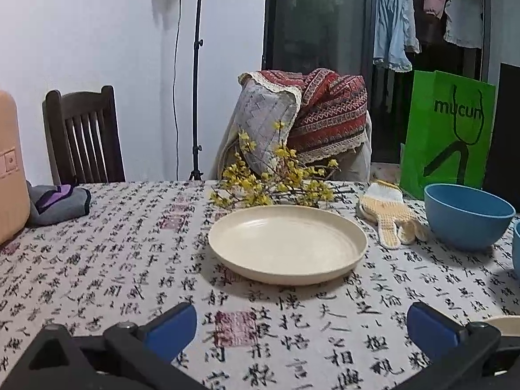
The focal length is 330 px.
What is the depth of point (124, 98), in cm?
122.5
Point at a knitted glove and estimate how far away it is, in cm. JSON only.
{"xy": [383, 205], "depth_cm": 57.7}
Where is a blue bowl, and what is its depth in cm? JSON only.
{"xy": [466, 217], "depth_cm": 41.3}
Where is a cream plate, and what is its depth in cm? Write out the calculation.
Position in the image: (286, 245)
Opposite edges: (210, 245), (367, 245)
Apparent size = 367 − 210 = 157 px
Actual size ≈ 19.7 cm
Distance from the camera = focal length × actual size ÷ apparent size = 330 × 19.7 ÷ 157 = 41.4 cm
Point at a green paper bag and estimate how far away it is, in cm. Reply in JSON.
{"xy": [449, 135], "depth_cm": 63.0}
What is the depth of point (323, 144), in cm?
117.0
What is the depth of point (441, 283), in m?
0.38
